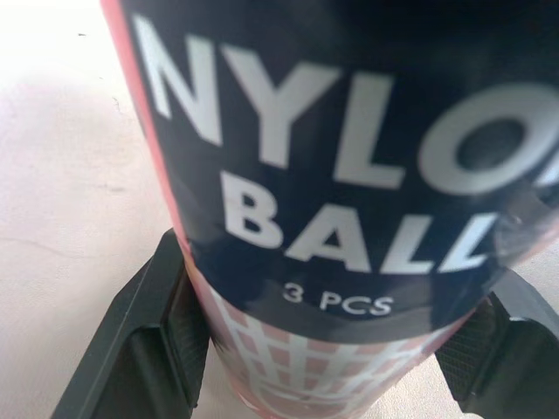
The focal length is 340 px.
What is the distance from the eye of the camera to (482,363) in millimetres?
62

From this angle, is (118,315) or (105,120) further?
(105,120)

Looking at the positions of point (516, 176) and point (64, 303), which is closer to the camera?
point (516, 176)

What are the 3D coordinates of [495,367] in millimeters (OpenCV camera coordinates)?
(39, 29, 62)

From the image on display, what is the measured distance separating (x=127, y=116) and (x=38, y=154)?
4.1 cm

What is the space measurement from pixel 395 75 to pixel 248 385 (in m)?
0.063

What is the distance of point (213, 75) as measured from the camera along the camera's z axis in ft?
0.128

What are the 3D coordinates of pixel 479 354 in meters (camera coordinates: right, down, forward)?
(0.037, 0.027, 0.063)

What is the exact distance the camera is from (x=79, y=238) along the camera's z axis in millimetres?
113

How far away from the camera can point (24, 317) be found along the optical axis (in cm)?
9.5

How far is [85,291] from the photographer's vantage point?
3.99 inches

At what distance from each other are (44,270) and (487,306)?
119 mm

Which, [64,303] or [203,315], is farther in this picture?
[64,303]

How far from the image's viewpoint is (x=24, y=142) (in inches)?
5.62

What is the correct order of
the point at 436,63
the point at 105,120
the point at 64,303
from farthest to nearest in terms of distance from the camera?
the point at 105,120, the point at 64,303, the point at 436,63

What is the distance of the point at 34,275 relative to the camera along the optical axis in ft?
0.340

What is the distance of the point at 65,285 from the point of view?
4.03 inches

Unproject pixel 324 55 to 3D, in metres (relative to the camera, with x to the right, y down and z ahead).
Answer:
(0.004, -0.016, 0.035)

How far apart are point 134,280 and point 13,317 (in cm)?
5.9

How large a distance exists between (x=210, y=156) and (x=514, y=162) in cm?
3.7

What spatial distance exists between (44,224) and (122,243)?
29 millimetres

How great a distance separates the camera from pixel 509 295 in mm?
61

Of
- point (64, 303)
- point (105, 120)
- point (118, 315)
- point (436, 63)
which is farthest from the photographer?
point (105, 120)
